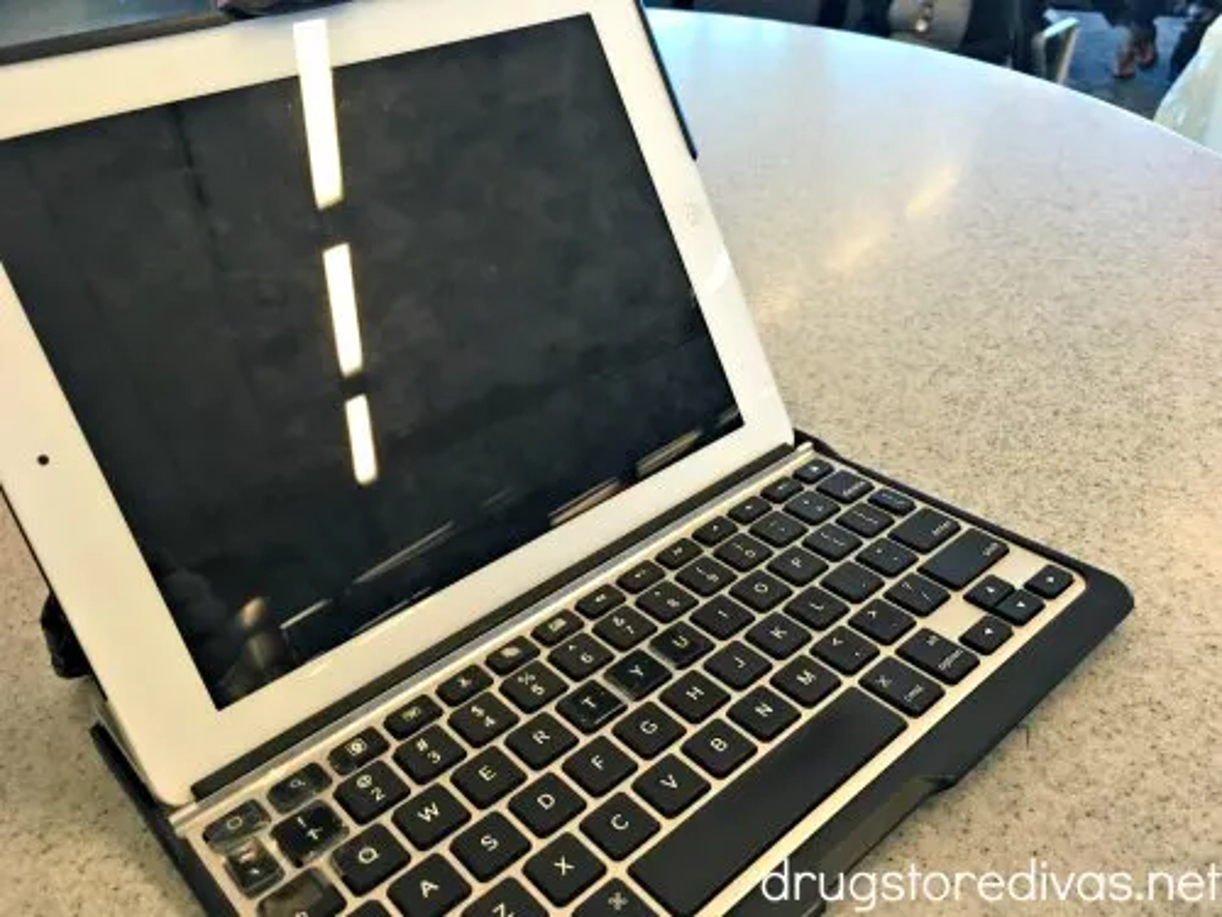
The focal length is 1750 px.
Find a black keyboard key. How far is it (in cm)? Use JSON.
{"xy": [964, 558], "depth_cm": 54.9}
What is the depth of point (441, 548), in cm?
53.4
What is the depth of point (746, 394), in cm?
60.0
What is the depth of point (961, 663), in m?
0.511
